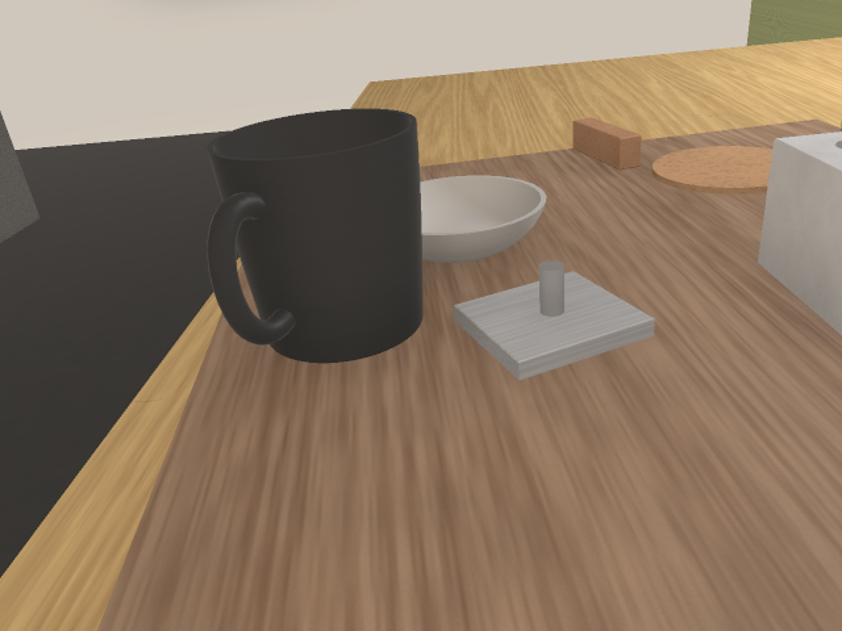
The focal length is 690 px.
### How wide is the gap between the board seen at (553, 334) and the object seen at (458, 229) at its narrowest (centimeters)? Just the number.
3.4

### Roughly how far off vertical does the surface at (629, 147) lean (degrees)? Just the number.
0

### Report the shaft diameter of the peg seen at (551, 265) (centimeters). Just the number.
1.0

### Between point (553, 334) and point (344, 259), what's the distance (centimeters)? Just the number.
8.9

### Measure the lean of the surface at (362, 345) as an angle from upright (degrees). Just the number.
5

